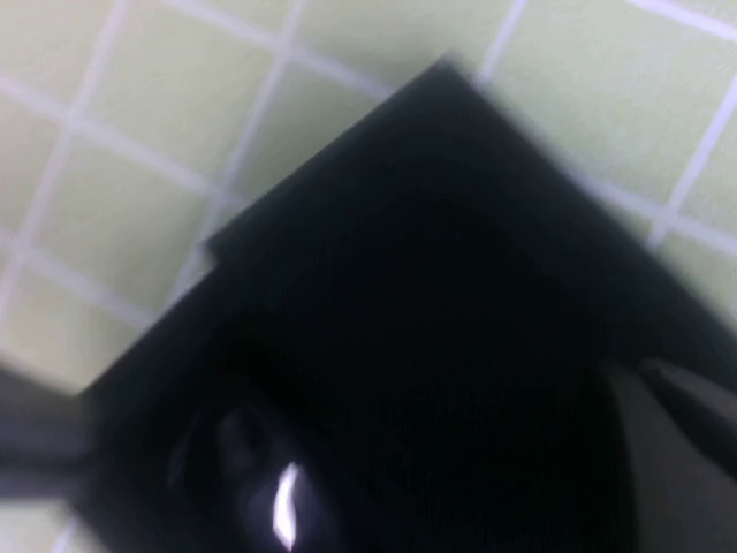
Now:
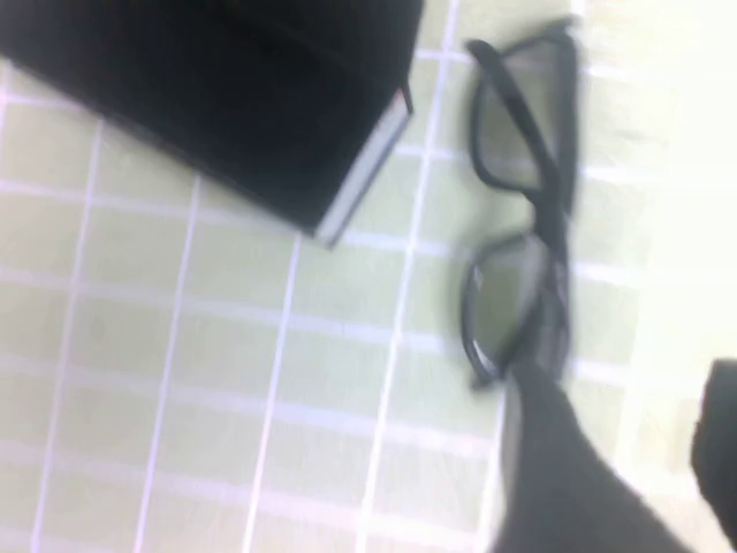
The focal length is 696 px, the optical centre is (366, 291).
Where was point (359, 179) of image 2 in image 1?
out of view
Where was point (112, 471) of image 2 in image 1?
out of view
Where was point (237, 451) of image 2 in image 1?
out of view
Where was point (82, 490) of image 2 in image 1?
out of view
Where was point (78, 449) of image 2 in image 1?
out of view
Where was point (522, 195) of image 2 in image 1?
out of view
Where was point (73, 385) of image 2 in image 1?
out of view
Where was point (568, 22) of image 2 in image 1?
out of view
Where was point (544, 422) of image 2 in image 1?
on the gripper
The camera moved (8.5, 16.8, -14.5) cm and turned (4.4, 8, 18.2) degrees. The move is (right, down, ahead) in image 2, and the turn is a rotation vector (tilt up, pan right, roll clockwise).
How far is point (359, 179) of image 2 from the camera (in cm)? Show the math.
In image 1: out of view, so can't triangulate
Depth ≈ 28.8 cm
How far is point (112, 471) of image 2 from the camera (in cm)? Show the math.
In image 1: out of view, so can't triangulate
Depth ≈ 31.8 cm
